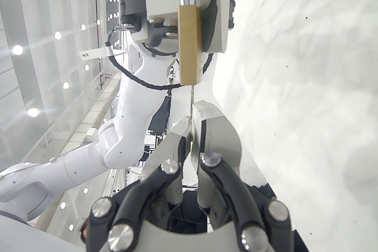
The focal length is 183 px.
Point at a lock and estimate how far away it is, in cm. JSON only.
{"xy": [189, 45], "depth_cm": 8.7}
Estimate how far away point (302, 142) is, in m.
0.211
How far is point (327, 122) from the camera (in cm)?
17.9
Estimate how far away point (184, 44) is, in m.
0.086
